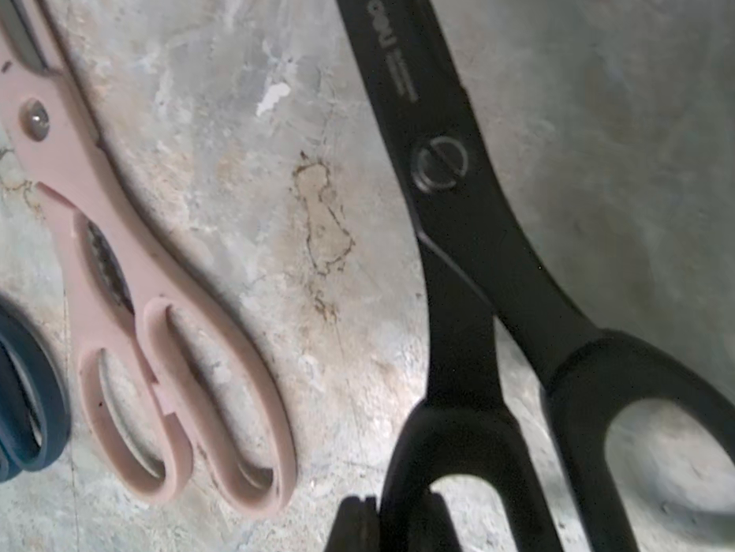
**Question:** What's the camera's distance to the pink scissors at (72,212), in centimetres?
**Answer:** Approx. 16.2 centimetres.

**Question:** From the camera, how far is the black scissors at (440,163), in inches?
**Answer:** Approx. 3.5 inches.

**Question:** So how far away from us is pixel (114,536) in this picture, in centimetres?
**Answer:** Approx. 20.8 centimetres.

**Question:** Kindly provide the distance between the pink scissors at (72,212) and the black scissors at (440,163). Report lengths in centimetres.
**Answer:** Approx. 12.5 centimetres.

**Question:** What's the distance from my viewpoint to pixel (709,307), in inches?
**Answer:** Approx. 4.0 inches.

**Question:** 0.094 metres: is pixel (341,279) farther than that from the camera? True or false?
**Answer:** True.

